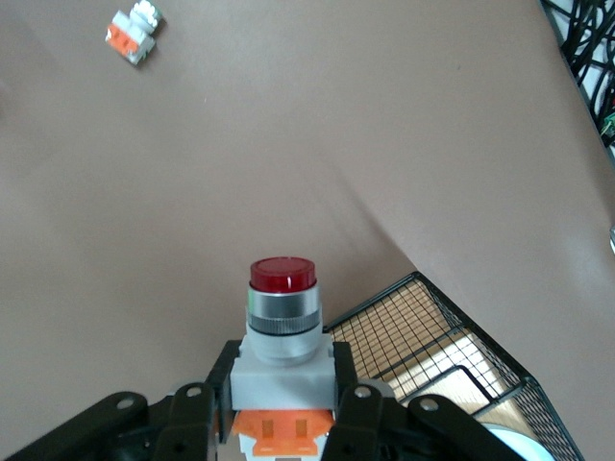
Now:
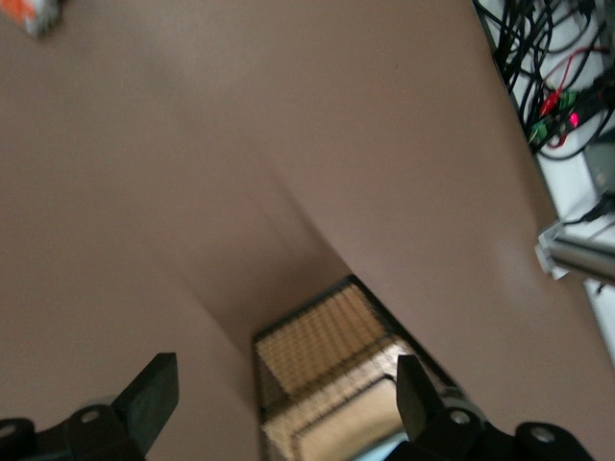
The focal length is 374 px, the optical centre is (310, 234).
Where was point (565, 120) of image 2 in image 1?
out of view
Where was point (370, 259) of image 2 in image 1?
[434, 256]
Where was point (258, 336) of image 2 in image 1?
[330, 329]
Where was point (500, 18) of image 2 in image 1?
[569, 11]
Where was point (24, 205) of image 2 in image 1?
[125, 211]
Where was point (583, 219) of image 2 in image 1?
out of view
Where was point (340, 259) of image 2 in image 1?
[405, 257]
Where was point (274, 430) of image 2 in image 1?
hidden
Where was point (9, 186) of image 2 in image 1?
[113, 196]
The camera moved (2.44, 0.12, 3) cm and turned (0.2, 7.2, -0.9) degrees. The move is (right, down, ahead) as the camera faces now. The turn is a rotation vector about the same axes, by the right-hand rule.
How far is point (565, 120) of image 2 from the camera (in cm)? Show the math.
In image 1: out of view, so can't triangulate
Estimated depth: about 47.7 cm
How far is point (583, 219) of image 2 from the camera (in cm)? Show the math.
In image 1: out of view, so can't triangulate
Estimated depth: about 53.7 cm
